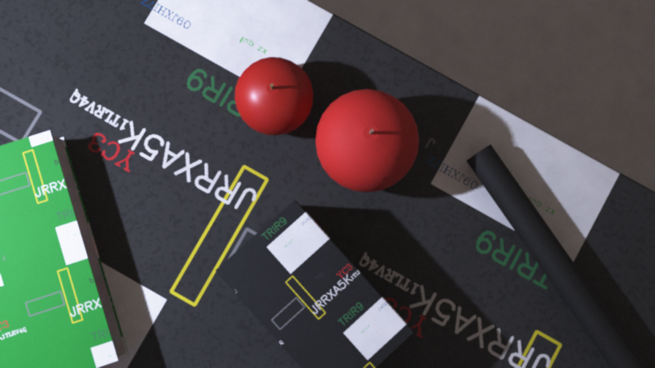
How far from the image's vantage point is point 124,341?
605 mm

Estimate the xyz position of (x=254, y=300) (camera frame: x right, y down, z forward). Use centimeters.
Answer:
(-5.5, 8.8, 55.0)

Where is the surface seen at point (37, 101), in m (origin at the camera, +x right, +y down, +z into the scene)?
(-0.247, -0.070, 0.624)

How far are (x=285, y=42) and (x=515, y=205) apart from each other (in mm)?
239

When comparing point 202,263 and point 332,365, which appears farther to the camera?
point 202,263

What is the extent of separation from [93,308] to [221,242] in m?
0.114

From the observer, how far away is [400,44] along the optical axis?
1533mm

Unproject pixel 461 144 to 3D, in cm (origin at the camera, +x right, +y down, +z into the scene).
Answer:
(11.5, -3.4, 62.9)

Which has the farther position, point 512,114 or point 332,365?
point 512,114

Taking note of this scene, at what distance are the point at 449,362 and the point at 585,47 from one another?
3.676 ft

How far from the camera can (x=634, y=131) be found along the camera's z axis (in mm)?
1526

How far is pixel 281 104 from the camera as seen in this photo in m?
0.571

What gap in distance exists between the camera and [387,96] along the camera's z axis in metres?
0.572

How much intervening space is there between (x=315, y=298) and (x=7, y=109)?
311mm

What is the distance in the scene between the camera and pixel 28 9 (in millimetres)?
632

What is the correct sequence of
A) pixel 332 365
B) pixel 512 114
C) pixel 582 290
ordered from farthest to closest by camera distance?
pixel 512 114 → pixel 582 290 → pixel 332 365

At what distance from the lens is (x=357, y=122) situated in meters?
0.553

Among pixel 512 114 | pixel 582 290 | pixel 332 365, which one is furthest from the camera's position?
pixel 512 114

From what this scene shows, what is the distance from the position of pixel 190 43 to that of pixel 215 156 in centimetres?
10.1

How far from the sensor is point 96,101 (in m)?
0.625

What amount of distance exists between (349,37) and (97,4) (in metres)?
0.221

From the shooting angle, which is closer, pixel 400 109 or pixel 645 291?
pixel 400 109

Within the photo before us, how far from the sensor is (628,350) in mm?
591
